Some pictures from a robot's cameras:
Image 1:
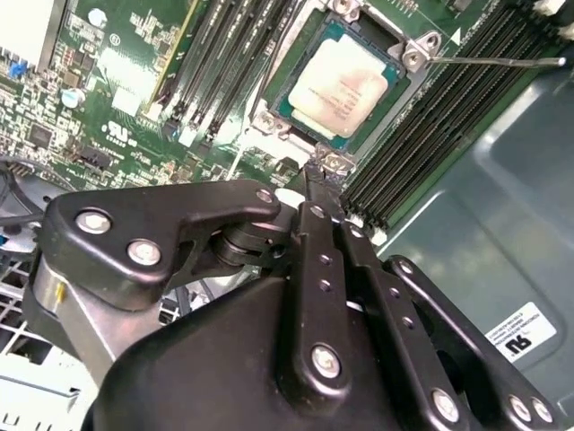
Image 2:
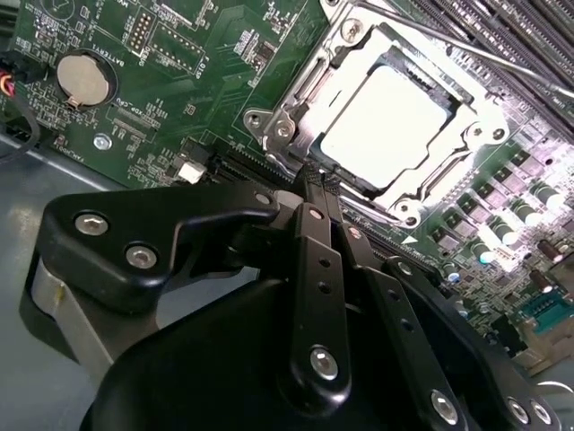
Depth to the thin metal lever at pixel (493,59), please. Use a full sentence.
The distance between the lens and the thin metal lever at pixel (493,59) is 5.5 inches.
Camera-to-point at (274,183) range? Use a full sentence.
Judging by eye, the point at (274,183) is 6.7 inches from the camera.
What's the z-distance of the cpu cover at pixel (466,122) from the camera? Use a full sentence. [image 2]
The camera is separated from the cpu cover at pixel (466,122) by 5.9 inches.
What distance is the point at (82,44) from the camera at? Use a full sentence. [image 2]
The z-distance from the camera to the point at (82,44) is 5.5 inches.
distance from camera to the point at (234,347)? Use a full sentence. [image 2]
The z-distance from the camera to the point at (234,347) is 2.6 inches.
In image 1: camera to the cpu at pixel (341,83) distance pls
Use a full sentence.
From where the picture was taken, the cpu at pixel (341,83) is about 7.4 inches away.
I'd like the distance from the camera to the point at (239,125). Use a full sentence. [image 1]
The distance from the camera to the point at (239,125) is 8.1 inches.
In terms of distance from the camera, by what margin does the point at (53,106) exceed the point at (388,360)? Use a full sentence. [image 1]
Taking the point at (388,360) as the reference, the point at (53,106) is farther away by 4.7 inches.
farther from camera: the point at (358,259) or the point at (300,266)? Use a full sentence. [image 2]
Checking the point at (358,259) against the point at (300,266), the farther from the camera turns out to be the point at (358,259).
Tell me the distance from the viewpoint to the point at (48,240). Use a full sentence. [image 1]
Looking through the camera, the point at (48,240) is about 2.6 inches away.
